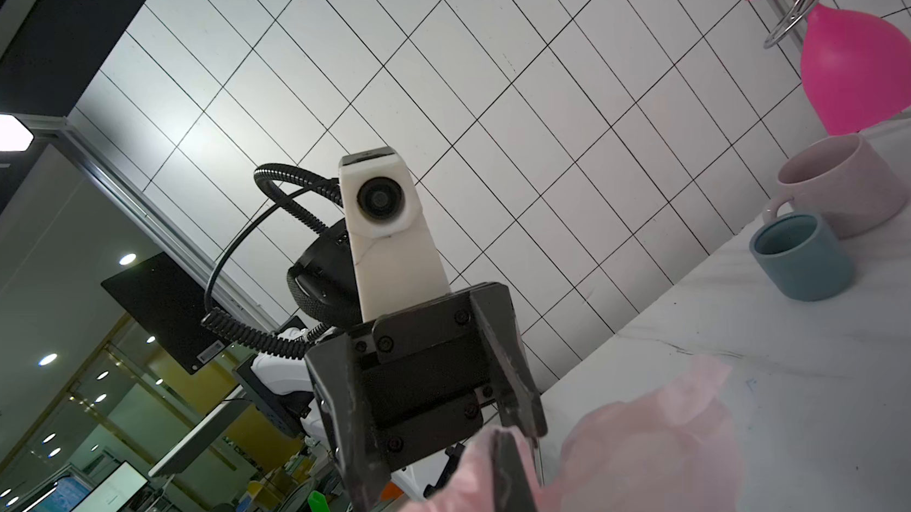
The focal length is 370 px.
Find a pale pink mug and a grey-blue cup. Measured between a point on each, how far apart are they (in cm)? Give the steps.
Pale pink mug: pixel (839, 182), depth ≈ 42.4 cm
Grey-blue cup: pixel (796, 248), depth ≈ 39.7 cm
Difference in the image plane ≈ 10.2 cm
Depth difference = 42.4 − 39.7 = 2.7 cm
Straight-line distance = √(difference in the image plane² + depth difference²) = √(10.2² + 2.7²) = 10.6 cm
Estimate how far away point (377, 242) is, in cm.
19.0
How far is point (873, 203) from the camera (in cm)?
42.3
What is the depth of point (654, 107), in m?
0.624
